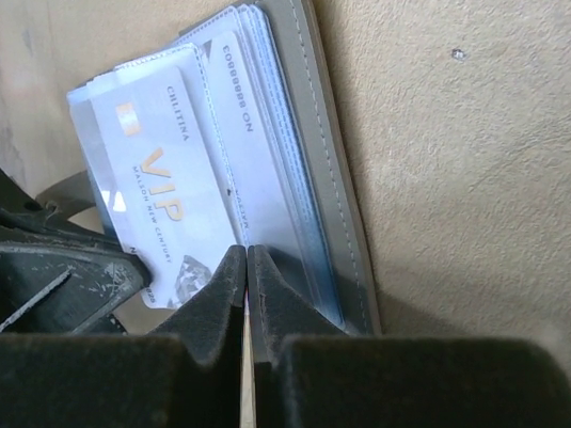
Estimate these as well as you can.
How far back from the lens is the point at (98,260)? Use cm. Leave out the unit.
17.7
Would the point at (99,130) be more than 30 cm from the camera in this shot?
No.
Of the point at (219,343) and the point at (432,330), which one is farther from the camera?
point at (432,330)
